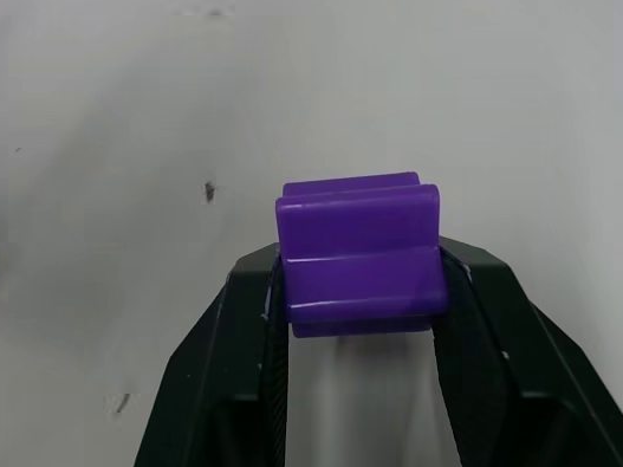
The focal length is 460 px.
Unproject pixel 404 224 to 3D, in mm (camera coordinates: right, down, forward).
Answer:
(17, -2, 82)

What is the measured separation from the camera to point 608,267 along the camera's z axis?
0.355 ft

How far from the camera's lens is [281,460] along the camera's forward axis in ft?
0.236

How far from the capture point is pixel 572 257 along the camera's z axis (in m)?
0.111

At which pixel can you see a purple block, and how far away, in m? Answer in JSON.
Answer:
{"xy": [361, 251], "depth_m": 0.085}

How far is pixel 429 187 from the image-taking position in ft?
0.270

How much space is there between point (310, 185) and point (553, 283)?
0.204ft

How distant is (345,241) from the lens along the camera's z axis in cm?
8.4

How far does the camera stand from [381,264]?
0.275ft

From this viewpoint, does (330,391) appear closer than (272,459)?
No

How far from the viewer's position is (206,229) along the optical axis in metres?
0.129

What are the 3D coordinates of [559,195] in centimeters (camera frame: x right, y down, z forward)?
(6.6, -1.0, 12.2)

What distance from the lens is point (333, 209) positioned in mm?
82

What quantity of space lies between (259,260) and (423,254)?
0.097ft

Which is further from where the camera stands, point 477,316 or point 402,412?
point 402,412

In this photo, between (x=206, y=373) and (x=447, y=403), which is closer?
(x=206, y=373)

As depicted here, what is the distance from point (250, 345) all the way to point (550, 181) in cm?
9.9
